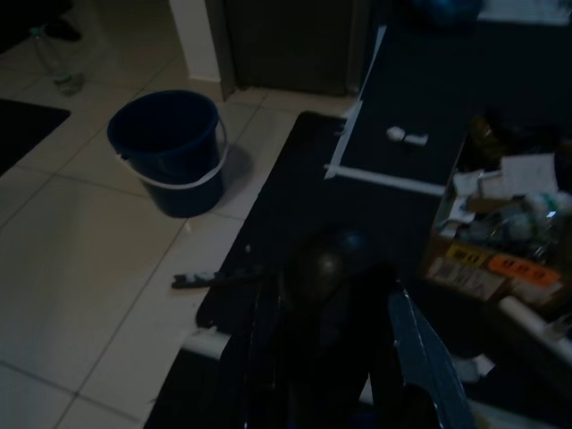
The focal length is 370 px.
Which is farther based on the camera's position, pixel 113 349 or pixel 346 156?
pixel 346 156

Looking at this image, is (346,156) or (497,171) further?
(346,156)

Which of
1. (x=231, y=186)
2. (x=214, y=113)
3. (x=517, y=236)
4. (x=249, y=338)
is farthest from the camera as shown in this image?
(x=231, y=186)

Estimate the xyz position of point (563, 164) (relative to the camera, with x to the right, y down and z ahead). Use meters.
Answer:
(0.623, -0.117, 0.792)

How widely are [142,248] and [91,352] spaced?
258 millimetres

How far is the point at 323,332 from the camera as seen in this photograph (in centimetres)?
7.6

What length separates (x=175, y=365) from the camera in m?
0.722

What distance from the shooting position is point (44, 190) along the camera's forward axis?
104.1cm

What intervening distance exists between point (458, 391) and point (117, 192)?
1.092 m

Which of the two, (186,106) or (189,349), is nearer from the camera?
(189,349)

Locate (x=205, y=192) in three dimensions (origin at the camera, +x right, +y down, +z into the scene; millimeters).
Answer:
(-204, -61, 913)

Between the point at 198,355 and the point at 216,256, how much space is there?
235 millimetres

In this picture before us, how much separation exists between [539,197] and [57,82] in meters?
1.558

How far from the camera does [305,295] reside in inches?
2.95

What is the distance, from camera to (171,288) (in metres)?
0.832

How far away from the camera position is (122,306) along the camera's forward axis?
0.811m

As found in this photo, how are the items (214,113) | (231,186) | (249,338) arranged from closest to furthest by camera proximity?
(249,338)
(214,113)
(231,186)

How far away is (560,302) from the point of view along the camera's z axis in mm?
647

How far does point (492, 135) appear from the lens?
0.799 meters

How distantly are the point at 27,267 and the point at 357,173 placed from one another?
2.907 ft

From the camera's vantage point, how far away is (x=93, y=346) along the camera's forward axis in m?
0.759

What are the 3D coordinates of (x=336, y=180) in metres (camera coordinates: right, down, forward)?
(0.143, -0.100, 1.004)
